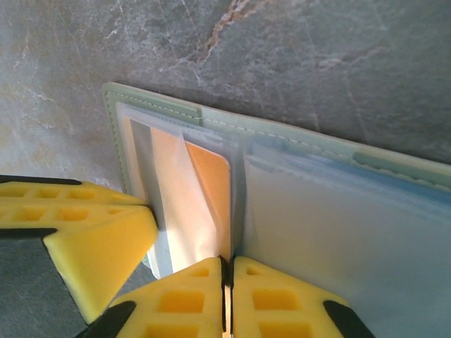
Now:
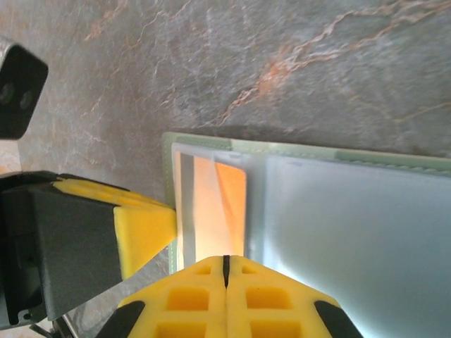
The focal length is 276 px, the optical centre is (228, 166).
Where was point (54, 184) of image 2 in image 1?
out of view
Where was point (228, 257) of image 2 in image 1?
moved
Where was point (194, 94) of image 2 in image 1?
[154, 13]
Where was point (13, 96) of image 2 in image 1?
out of view
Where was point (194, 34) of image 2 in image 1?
out of view
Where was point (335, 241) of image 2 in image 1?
[420, 246]
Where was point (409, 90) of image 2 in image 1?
out of view
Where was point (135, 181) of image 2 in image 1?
[101, 149]
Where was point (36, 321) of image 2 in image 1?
out of view
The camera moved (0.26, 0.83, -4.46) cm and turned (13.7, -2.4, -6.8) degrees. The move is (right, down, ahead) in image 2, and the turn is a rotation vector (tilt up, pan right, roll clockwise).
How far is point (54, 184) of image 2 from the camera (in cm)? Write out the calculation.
Same point in image 1: out of view, so can't triangulate
Estimated depth ≈ 13.1 cm
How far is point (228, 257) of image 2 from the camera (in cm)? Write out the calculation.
Same point in image 1: it moved, so can't triangulate
Estimated depth ≈ 8.8 cm
